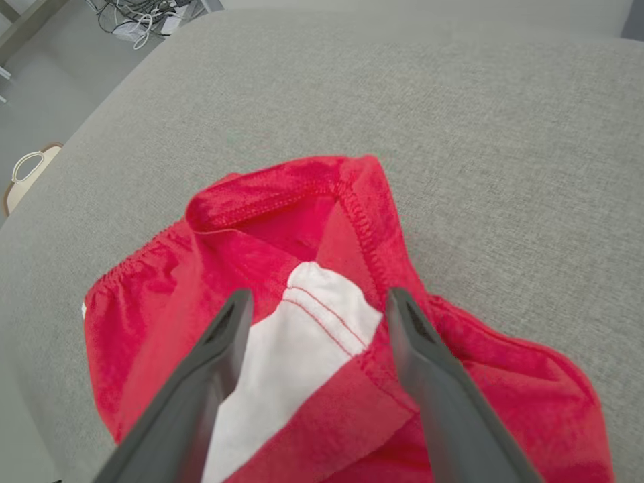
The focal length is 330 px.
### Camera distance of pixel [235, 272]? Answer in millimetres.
164 mm.

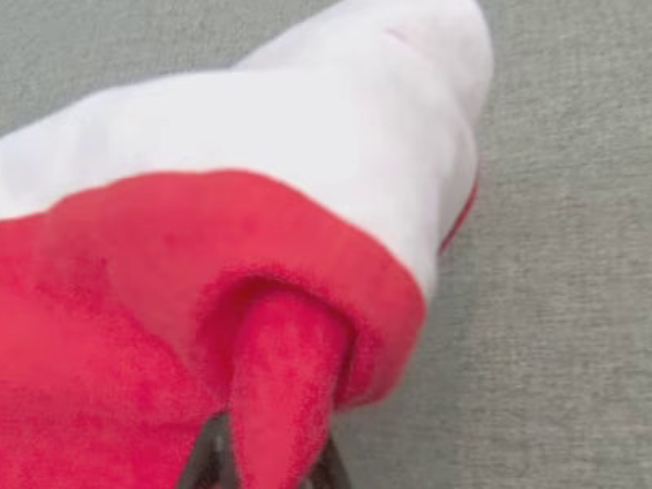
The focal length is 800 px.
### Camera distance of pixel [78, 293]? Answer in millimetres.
110 mm.

